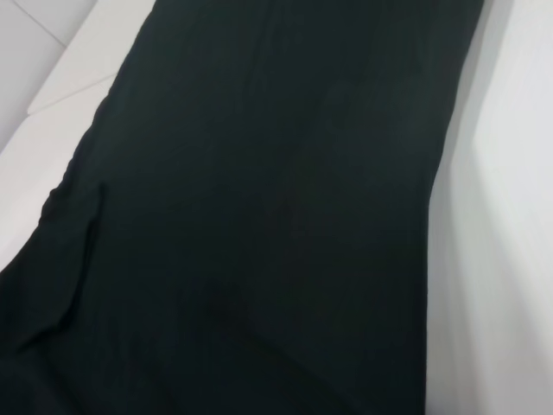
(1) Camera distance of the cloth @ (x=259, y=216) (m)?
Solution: 0.359 m
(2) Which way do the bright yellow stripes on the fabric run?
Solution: The fabric has no yellow stripes; it's a plain, very dark color.
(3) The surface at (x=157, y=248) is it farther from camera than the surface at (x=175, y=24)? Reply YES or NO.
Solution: NO
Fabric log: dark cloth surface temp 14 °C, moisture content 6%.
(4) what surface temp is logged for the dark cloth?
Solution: The dark cloth's logged surface temp is 14 °C.
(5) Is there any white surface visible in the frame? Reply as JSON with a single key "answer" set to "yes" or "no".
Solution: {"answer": "yes"}
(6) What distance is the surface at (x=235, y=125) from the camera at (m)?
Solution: 0.445 m
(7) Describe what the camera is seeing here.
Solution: A plain, very dark piece of fabric fills most of the view, with white surfaces showing on either side of it.
